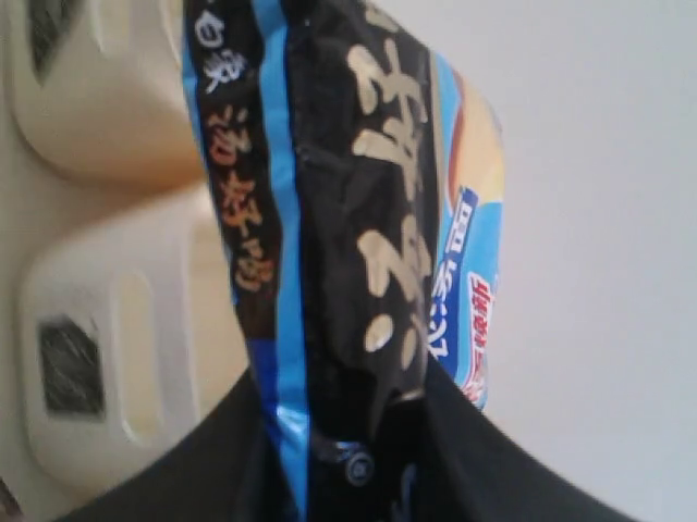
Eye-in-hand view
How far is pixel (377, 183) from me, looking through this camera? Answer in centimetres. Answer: 7.5 cm.
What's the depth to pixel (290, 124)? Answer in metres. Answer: 0.072 m.
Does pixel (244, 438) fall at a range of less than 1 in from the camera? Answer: No.
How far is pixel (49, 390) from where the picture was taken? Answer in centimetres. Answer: 29.0 cm.
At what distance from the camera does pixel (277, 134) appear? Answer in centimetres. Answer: 7.2 cm.
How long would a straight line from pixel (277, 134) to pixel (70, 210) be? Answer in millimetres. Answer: 332 mm.
